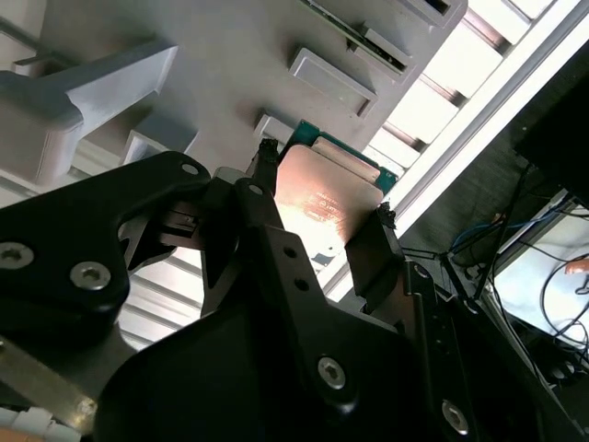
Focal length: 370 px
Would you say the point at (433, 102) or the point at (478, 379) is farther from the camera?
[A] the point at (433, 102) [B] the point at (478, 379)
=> [A]
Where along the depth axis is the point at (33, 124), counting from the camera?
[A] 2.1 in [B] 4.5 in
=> [B]
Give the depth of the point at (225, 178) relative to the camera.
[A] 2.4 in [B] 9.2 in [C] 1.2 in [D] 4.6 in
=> [D]
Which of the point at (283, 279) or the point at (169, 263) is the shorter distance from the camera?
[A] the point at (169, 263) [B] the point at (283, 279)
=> [B]
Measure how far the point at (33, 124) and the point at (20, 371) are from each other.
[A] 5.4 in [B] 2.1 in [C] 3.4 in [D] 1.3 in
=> [C]
